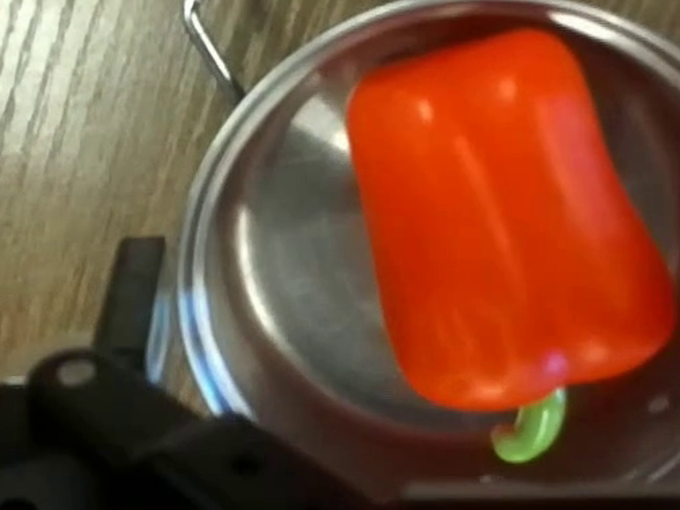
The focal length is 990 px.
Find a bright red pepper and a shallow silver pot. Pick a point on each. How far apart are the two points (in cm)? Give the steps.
Bright red pepper: pixel (525, 282), depth ≈ 15.0 cm
Shallow silver pot: pixel (284, 340), depth ≈ 19.6 cm
Difference in the image plane ≈ 3.9 cm
Depth difference = 19.6 - 15.0 = 4.6 cm
Total distance = √(difference in the image plane² + depth difference²) = √(3.9² + 4.6²) = 6.0 cm
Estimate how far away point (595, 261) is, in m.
0.150
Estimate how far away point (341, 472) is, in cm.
18.6
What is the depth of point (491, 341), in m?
0.151
